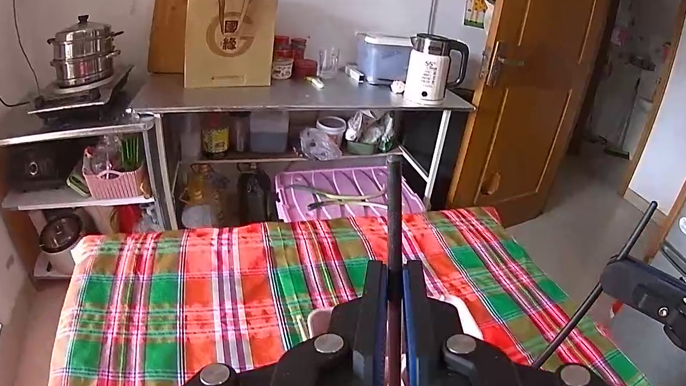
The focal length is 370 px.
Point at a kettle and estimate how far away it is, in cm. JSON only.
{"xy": [426, 81], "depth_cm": 126.3}
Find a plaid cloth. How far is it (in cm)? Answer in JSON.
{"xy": [156, 306], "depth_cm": 39.9}
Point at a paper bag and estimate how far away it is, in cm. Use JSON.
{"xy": [229, 30], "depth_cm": 106.3}
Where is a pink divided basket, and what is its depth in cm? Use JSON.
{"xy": [349, 181], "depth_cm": 151.7}
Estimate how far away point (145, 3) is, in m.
1.078
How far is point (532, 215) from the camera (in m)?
2.124
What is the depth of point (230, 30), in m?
1.065
